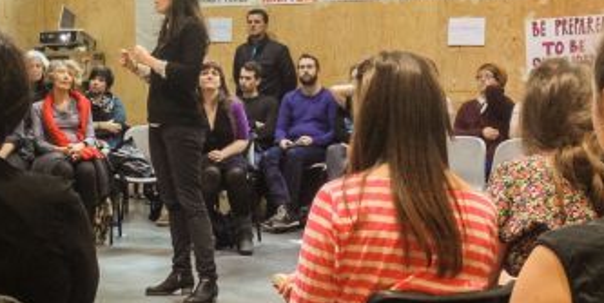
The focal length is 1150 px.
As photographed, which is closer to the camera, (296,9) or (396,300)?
(396,300)

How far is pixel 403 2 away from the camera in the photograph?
30.2ft

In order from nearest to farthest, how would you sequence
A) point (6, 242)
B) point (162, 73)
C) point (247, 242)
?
1. point (6, 242)
2. point (162, 73)
3. point (247, 242)

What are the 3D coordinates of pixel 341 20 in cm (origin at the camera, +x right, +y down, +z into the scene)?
(32, -107, 948)

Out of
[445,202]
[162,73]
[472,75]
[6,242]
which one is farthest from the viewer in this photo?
[472,75]

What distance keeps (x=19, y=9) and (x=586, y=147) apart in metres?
8.93

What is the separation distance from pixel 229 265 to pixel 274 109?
2.36 m

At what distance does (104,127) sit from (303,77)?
160cm

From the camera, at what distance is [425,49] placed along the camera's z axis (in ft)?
30.1

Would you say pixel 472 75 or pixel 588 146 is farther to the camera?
pixel 472 75

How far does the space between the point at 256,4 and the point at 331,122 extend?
1.80 metres

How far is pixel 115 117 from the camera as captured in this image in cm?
863

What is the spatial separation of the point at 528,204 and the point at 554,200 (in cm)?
6

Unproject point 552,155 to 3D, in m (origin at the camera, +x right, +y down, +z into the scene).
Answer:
(0.57, 0.01, 2.74)

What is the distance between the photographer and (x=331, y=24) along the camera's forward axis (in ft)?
31.2

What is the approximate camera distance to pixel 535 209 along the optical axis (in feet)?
8.51

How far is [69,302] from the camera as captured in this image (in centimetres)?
210

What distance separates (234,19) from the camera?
9989mm

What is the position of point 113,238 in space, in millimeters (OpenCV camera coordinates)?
(-1254, 581, 7571)

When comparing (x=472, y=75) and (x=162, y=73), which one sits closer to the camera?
(x=162, y=73)

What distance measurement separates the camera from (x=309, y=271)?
2.31 meters

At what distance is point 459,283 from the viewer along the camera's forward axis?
7.75 feet

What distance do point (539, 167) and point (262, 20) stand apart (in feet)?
22.0
